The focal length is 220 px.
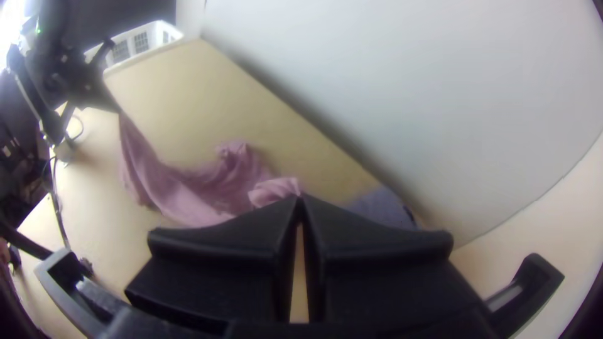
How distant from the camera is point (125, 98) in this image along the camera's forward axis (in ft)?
1.676

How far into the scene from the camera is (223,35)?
104.4cm

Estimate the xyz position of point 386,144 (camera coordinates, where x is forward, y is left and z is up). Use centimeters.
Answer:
(73.9, -30.4, -0.3)

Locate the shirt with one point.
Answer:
[188,191]

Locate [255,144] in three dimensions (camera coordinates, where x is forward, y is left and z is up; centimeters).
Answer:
(55.8, 12.3, -0.1)

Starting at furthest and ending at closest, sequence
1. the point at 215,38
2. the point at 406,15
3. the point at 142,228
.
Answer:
the point at 215,38 → the point at 406,15 → the point at 142,228

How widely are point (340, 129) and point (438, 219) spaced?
56.9 centimetres

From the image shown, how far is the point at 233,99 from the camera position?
63.6cm

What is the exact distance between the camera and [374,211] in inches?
18.61

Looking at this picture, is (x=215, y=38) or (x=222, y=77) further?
(x=215, y=38)

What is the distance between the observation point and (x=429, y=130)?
603mm

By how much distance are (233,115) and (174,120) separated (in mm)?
173

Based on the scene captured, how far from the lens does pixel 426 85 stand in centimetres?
54.6

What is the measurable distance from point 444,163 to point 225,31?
3.942ft

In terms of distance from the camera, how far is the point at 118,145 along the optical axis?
0.418 metres

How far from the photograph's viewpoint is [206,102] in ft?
1.967

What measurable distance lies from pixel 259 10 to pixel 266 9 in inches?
1.62

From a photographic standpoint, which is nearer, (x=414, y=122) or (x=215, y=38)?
(x=414, y=122)
